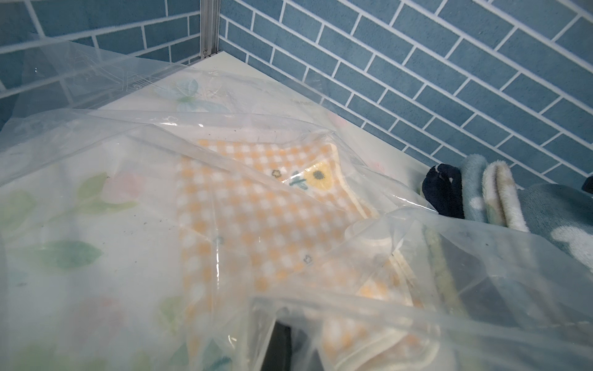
Find the distance between the point at column 112, row 173 and the point at column 226, row 115. (in inches) No need to be exact.
Answer:
7
Is it the point at column 226, row 115 or the point at column 244, row 29 that's closer to the camera?
Answer:
point at column 226, row 115
I need the actual distance from the point at column 131, row 194 to the point at column 208, row 176, not the on-screen one. (in inches) No need to be exact.
Answer:
3
I wonder if the point at column 208, row 176 is further away from the camera than the point at column 131, row 194. (Y/N)
Answer:
Y
Is the point at column 305, row 313 nearer to the point the photo was taken from than the point at column 112, row 173? (Y/N)
Answer:
Y
Tell me how far into the scene the point at column 125, row 324 sits, measured from the camera. (in inches) No need to be exact.
Answer:
7
